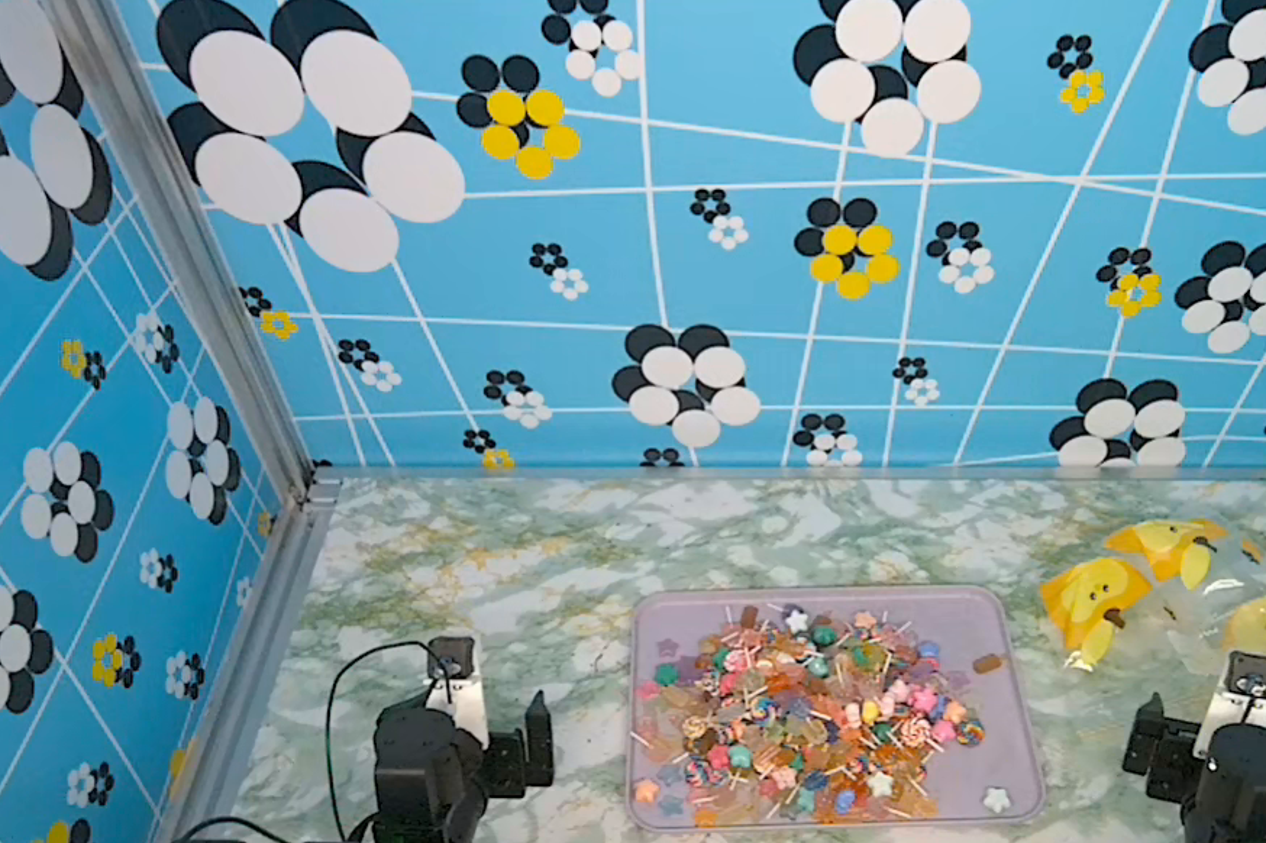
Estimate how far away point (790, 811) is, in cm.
95.5
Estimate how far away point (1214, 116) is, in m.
0.942
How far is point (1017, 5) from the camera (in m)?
0.875
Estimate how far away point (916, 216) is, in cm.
102.7
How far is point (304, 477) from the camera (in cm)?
125.3
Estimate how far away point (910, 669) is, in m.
1.033
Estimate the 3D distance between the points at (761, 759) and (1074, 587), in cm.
35.8
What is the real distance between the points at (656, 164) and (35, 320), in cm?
52.9
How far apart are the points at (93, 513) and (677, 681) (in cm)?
52.8
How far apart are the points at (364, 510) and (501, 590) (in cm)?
20.7
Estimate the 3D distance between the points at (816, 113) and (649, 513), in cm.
45.6
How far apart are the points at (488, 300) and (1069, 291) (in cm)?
59.5
